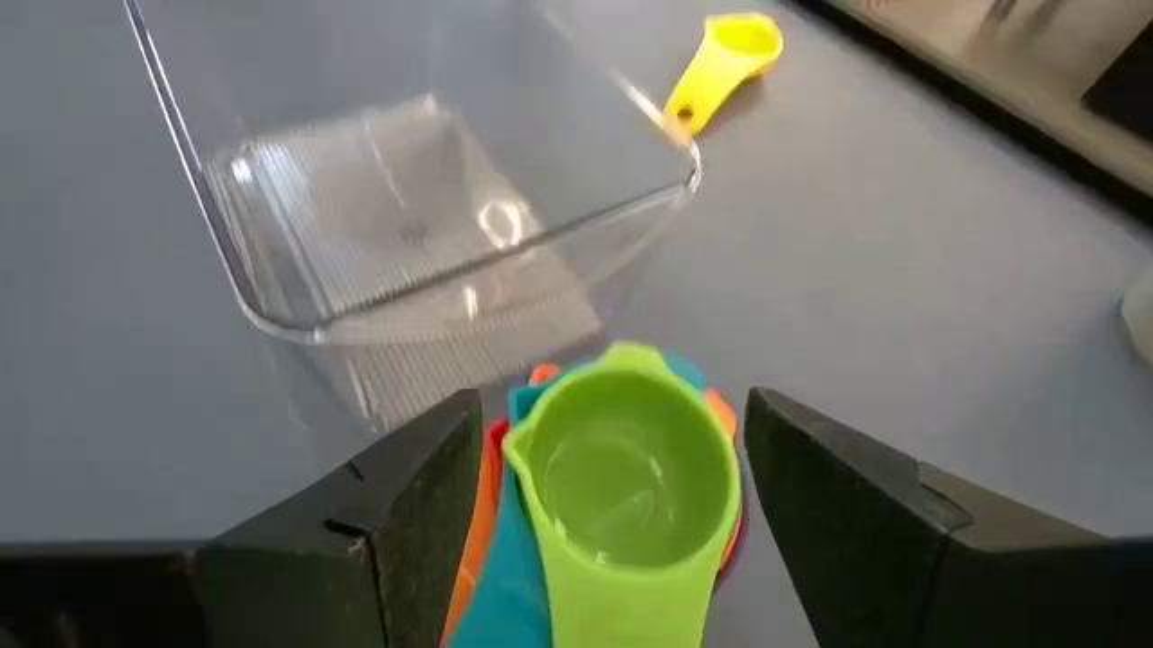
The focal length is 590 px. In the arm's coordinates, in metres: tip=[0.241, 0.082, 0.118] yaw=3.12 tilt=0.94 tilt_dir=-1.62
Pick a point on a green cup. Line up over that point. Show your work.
Green cup: pixel (622, 477)
Going straight down, the gripper lands at: (595, 540)
Offset right in the picture ≈ 0.009 m
Offset up in the picture ≈ 0.020 m
Picture right, in the arm's axes = (cos(yaw), sin(yaw)) = (cos(3.12), sin(3.12)) = (-1.000, 0.022)
Picture up, in the arm's axes = (-sin(yaw), cos(yaw)) = (-0.022, -1.000)
Move = offset right × picture right + offset up × picture up = 0.009 × (-1.000, 0.022) + 0.020 × (-0.022, -1.000) = (-0.009, -0.020) m
New position = tip + move = (0.241, 0.082) + (-0.009, -0.020) = (0.232, 0.062) m
Length of the move = √((-0.009)² + (-0.020)²) = 0.022 m
Lined up before the move (within 0.02 m)? 0.022 ≥ 0.02, so no
